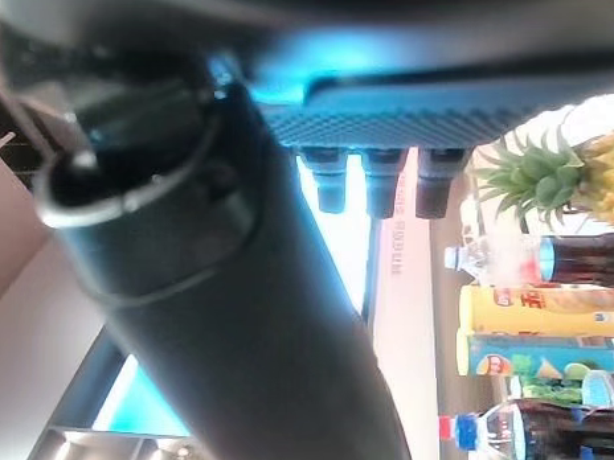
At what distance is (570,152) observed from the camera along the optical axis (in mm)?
306

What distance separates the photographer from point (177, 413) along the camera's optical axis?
0.217 feet

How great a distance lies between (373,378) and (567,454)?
315 mm

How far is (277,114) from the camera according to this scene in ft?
0.23

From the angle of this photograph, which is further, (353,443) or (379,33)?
(353,443)

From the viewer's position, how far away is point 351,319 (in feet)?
0.24

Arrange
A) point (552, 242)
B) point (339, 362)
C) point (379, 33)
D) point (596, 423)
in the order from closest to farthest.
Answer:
point (379, 33)
point (339, 362)
point (596, 423)
point (552, 242)

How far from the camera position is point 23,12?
49 mm

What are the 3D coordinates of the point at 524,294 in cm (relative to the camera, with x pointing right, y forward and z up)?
(29.0, 50.2, -8.6)

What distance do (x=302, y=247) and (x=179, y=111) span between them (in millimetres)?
26

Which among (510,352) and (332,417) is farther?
(510,352)

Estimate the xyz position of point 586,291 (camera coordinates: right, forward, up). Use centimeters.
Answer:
(36.1, 48.0, -8.0)

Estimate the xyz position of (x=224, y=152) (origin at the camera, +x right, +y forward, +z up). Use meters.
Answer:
(-0.011, 0.054, 0.010)

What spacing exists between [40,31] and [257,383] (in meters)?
0.05

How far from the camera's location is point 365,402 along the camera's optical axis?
0.251 feet

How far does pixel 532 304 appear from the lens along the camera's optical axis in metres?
0.50

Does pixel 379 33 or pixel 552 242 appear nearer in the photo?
pixel 379 33

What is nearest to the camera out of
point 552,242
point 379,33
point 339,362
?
point 379,33

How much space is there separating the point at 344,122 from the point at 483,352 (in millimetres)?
539

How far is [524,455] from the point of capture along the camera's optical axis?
29.1cm

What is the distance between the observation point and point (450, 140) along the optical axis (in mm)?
79
